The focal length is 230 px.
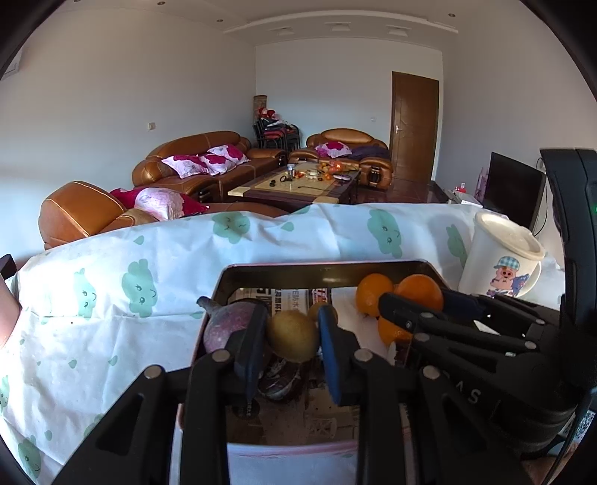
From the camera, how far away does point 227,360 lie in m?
0.074

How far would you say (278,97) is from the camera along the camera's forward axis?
3651mm

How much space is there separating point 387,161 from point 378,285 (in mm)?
3324

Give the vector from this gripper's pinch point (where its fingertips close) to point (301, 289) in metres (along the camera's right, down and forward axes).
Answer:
(0.010, -0.001, 0.091)

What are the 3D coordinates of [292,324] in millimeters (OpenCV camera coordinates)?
(1, 32, 102)

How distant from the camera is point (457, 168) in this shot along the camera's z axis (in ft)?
8.234

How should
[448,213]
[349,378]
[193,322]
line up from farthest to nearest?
[448,213] > [193,322] > [349,378]

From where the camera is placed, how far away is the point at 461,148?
2301 mm

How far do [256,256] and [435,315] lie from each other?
16.6 cm

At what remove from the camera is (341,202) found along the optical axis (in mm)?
1530

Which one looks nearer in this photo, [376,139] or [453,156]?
[453,156]

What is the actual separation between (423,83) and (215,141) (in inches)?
147.04

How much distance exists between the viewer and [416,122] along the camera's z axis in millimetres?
3160

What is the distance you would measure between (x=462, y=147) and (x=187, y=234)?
357.5 cm

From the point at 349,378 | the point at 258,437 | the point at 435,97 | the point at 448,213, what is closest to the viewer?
the point at 349,378

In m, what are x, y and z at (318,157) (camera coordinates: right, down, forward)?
(0.392, -1.429, 3.137)

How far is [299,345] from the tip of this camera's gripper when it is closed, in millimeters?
32

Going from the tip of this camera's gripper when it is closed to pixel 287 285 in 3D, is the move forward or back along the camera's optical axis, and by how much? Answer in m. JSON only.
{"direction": "forward", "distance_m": 0.086}

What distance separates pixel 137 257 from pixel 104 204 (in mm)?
1002

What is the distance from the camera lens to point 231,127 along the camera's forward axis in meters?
3.375

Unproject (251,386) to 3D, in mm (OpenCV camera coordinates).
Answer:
(-14, 47, 71)

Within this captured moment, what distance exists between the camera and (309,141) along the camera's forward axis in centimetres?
359.2

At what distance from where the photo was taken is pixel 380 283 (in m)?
0.192

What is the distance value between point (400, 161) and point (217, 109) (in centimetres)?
332.8

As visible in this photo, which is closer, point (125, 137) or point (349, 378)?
point (349, 378)

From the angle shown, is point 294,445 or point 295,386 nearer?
point 294,445

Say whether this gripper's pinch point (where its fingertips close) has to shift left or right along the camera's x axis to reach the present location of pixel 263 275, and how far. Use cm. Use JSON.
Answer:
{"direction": "left", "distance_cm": 2.5}
